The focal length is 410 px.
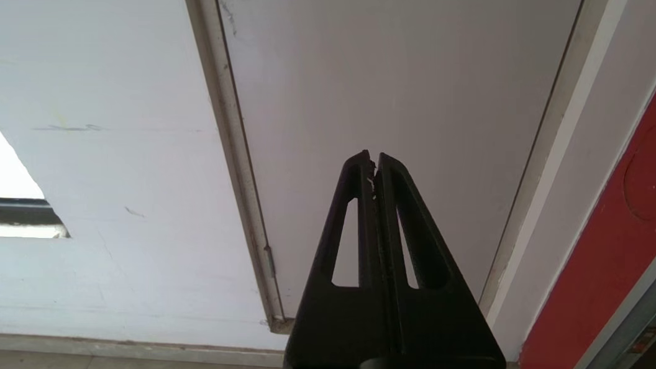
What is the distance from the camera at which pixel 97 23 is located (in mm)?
580

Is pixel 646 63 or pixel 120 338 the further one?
pixel 120 338

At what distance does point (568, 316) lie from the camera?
787 millimetres

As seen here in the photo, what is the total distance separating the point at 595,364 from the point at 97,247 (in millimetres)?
1040

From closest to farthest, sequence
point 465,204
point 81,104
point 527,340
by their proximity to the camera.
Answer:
point 81,104, point 465,204, point 527,340

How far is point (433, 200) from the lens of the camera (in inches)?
30.80

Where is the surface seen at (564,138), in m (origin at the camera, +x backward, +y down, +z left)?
(-0.643, -0.076, -0.386)

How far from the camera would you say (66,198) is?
0.819 metres

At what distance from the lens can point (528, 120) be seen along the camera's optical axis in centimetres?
65.3

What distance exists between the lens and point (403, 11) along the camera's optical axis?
563mm

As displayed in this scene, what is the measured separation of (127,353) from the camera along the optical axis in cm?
121.2

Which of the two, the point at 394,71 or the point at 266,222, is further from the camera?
the point at 266,222

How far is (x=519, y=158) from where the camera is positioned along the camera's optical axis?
2.305 ft

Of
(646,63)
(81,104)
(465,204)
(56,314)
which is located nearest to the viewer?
(646,63)

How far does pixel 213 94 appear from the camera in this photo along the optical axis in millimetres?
651

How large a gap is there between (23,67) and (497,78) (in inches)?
29.25

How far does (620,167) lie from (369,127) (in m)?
0.412

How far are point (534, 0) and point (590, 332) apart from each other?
57.6cm

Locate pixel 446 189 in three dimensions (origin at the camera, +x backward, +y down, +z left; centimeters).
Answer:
(-76.3, 0.9, -22.7)

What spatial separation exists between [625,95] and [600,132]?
0.212ft

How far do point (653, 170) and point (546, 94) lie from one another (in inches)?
7.26

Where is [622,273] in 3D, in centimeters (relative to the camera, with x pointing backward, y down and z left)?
(-62.3, 14.2, -46.9)

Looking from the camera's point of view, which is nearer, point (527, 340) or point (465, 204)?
point (465, 204)
